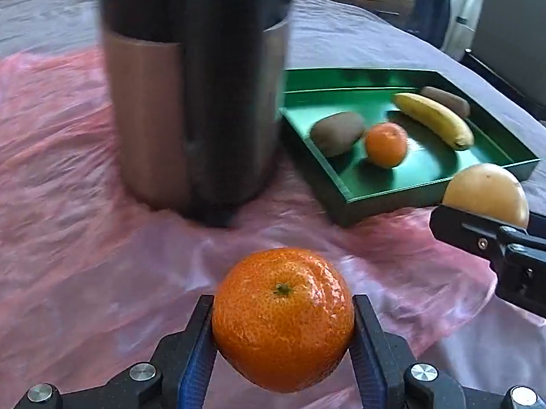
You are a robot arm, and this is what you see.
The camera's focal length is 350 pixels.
Operator: which of the mandarin and the pink plastic sheet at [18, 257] does the camera see from farther away
Answer in a sentence.
Robot: The pink plastic sheet is the farther one.
Operator: is the mandarin thinner than 0.82 inches across
Answer yes or no.
Robot: No.
